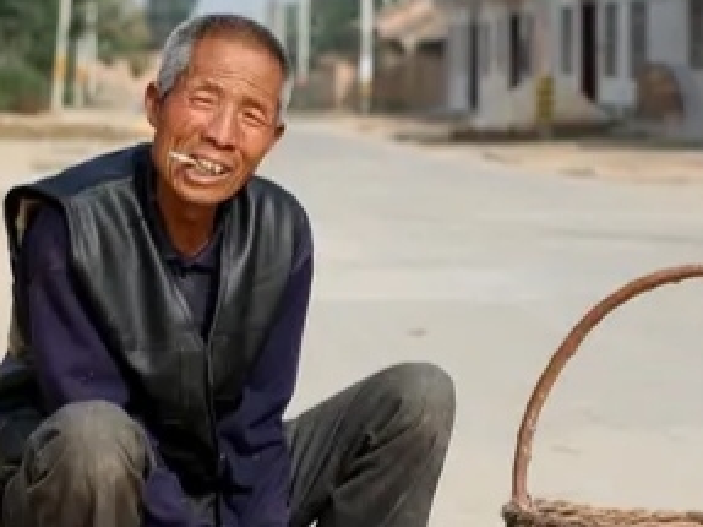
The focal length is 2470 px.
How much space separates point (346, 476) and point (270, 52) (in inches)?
35.8

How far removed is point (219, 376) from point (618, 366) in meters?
6.34

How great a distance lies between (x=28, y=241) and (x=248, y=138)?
1.53ft

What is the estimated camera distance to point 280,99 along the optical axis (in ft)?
15.2

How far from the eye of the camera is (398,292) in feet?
47.2

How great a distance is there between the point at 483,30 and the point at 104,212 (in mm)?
66261

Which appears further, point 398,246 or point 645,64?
point 645,64

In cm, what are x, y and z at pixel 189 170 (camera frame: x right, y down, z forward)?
(-30, -17, 455)

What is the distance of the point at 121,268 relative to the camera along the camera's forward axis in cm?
460

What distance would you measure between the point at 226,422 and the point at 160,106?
62cm

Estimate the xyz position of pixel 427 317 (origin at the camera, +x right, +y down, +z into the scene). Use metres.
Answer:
(0.40, 0.28, 13.00)

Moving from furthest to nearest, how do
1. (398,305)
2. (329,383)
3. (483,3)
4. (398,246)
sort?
(483,3) → (398,246) → (398,305) → (329,383)

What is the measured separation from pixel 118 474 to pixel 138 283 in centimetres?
40

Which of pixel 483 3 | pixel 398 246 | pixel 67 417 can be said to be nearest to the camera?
pixel 67 417

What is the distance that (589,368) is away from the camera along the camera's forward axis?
35.3ft

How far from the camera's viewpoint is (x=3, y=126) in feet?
165

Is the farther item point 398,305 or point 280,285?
point 398,305

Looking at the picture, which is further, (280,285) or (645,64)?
(645,64)

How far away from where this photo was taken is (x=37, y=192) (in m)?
4.64

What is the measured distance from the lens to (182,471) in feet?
15.6

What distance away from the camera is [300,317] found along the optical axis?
4.78 m

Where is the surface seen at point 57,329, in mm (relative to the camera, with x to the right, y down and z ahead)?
(-547, 123, 4571)

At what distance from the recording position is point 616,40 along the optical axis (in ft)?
179
